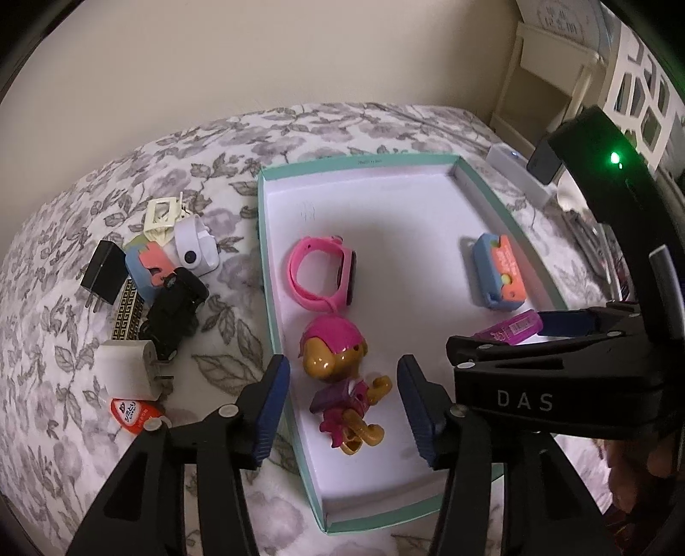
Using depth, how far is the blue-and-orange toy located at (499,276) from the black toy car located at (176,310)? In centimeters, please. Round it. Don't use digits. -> twenty-four centimetres
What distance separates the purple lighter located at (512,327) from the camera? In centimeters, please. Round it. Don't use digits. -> fifteen centimetres
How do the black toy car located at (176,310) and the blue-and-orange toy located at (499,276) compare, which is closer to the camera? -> the black toy car
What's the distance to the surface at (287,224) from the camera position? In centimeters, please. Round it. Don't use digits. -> twenty-three centimetres
